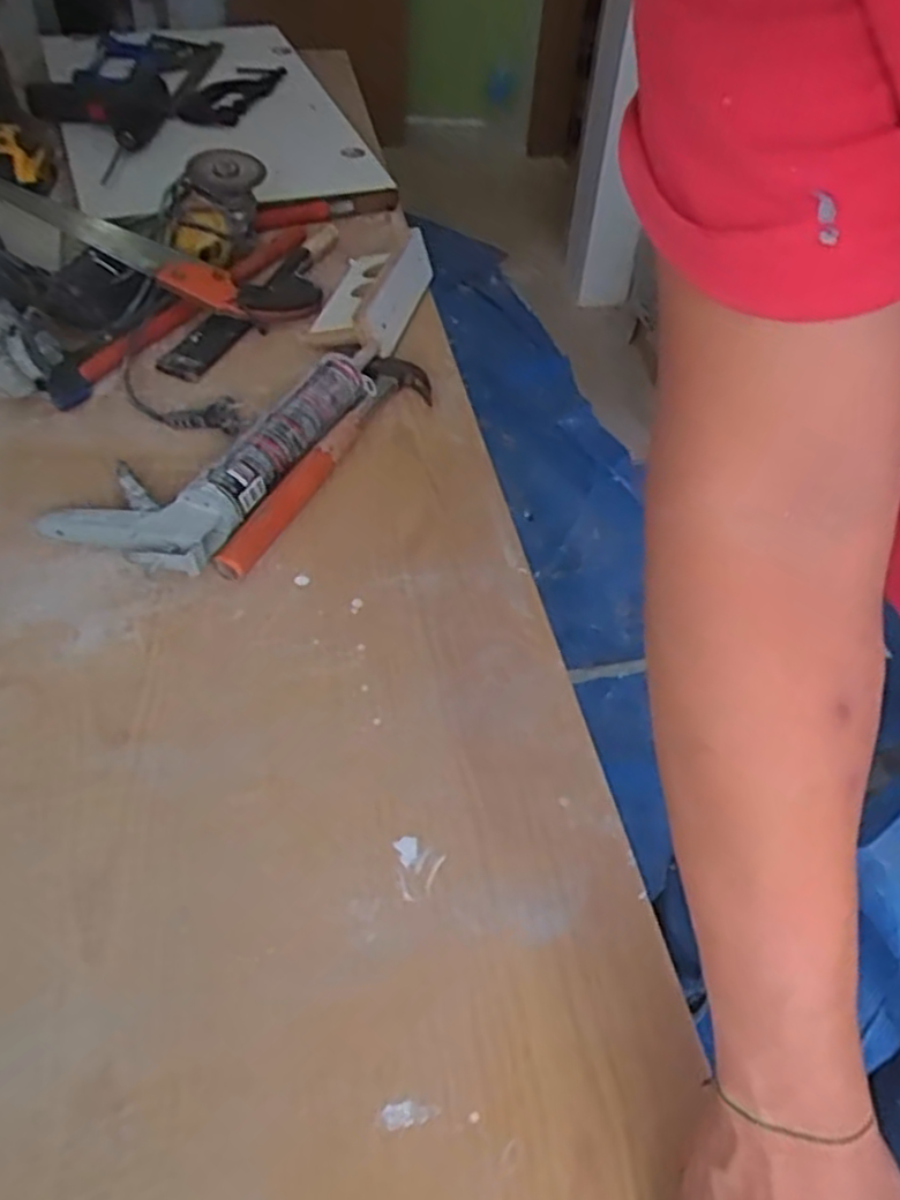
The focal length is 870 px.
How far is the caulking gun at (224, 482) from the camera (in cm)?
79.6
